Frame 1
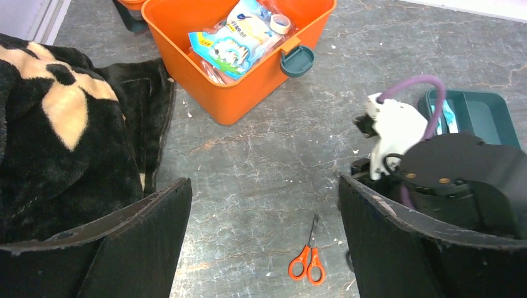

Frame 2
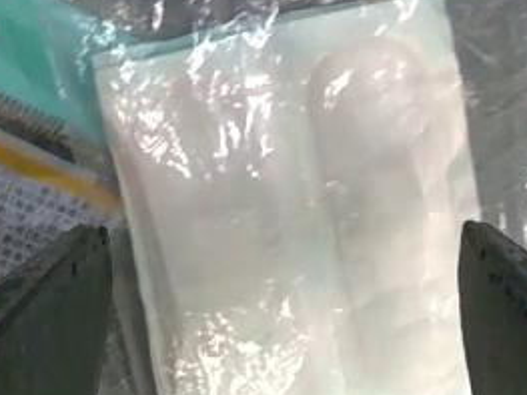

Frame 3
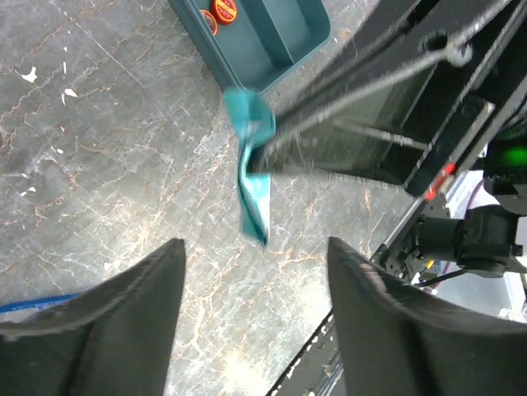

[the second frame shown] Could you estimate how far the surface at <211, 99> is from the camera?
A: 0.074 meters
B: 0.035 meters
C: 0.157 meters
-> C
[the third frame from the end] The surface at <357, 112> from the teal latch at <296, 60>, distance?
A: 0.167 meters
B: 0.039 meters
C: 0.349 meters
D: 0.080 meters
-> A
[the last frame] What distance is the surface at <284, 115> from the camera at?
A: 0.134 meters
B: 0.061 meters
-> A
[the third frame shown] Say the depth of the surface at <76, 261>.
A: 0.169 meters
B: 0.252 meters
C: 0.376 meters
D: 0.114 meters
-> B
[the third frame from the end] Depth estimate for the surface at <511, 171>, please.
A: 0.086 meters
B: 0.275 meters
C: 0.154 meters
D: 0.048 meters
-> C
